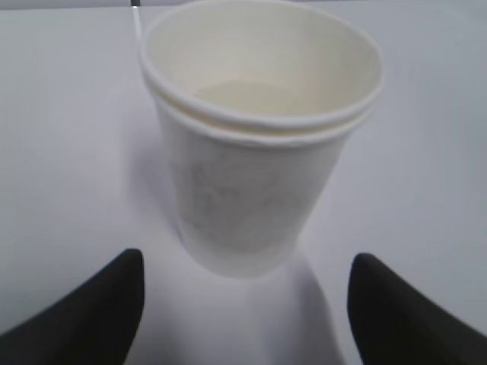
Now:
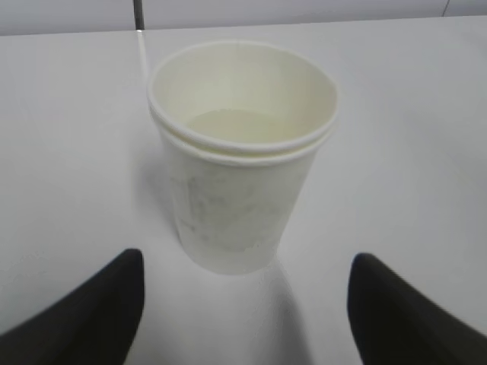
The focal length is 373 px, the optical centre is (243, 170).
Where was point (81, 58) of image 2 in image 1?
[70, 36]
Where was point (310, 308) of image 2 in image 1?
[335, 317]
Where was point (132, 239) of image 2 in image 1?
[125, 236]
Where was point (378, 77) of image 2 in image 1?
[395, 59]
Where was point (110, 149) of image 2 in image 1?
[102, 134]
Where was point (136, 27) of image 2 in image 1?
[131, 4]
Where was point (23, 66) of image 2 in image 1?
[7, 44]
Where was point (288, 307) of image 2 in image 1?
[308, 316]
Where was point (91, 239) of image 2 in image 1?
[78, 235]
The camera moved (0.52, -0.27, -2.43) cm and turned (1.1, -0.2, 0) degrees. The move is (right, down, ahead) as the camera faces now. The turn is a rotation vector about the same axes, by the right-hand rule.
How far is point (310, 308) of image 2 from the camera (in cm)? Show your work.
Match in image 1: (335, 317)
Lens distortion: small
With the camera's turn undone = (335, 317) rotated by (-1.1, 0.2, 0) degrees = (337, 325)
Parallax in x = 337 - 310 = 27 px
Pixels from centre = 337 - 243 = 94 px
Depth = (focal length × move right - pixels from centre × move ahead) / parallax = (373 × 0.52 - 94 × (-2.43)) / 27 = (193.96 - (-228.42)) / 27 = 422.38 / 27 = 15.6 cm
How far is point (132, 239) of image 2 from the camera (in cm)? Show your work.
Match in image 1: (125, 236)
Lens distortion: small
With the camera's turn undone = (125, 236) rotated by (-1.1, 0.2, 0) degrees = (126, 243)
Parallax in x = 126 - 132 = -6 px, too small to triangulate
Estimated depth ≈ 17.6 cm
